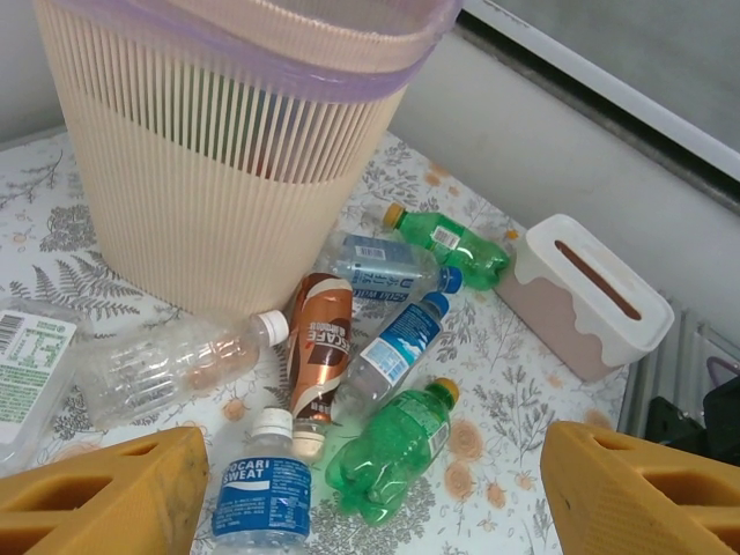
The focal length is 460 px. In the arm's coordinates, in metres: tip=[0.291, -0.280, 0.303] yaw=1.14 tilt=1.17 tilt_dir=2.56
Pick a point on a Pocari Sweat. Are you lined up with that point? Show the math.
Pocari Sweat: pixel (260, 497)
Going straight down, the gripper lands: below the picture
Gap right in the picture ≈ 0.002 m
Gap up in the picture ≈ 0.047 m
Picture right, in the arm's axes = (cos(yaw), sin(yaw)) = (cos(1.14), sin(1.14)) = (0.418, 0.909)
Picture up, in the arm's axes = (-sin(yaw), cos(yaw)) = (-0.909, 0.418)
Move = gap right × picture right + gap up × picture up = 0.002 × (0.418, 0.909) + 0.047 × (-0.909, 0.418) = (-0.042, 0.021) m
Goal = tip + move = (0.291, -0.280) + (-0.042, 0.021) = (0.249, -0.259) m
Length of the move = √((-0.042)² + 0.021²) = 0.047 m
Lined up (within 0.02 m)? 0.047 ≥ 0.02, so no
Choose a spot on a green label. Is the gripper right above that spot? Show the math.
Green label: pixel (29, 359)
Going straight down, the gripper lands: below the picture
Gap right in the picture ≈ -0.171 m
Gap up in the picture ≈ 0.130 m
Picture right, in the arm's axes = (cos(yaw), sin(yaw)) = (cos(1.14), sin(1.14)) = (0.418, 0.909)
Picture up, in the arm's axes = (-sin(yaw), cos(yaw)) = (-0.909, 0.418)
Move = gap right × picture right + gap up × picture up = -0.171 × (0.418, 0.909) + 0.130 × (-0.909, 0.418) = (-0.190, -0.101) m
Goal = tip + move = (0.291, -0.280) + (-0.190, -0.101) = (0.101, -0.381) m
Length of the move = √((-0.190)² + (-0.101)²) = 0.215 m
Lined up (within 0.02 m)? 0.215 ≥ 0.02, so no
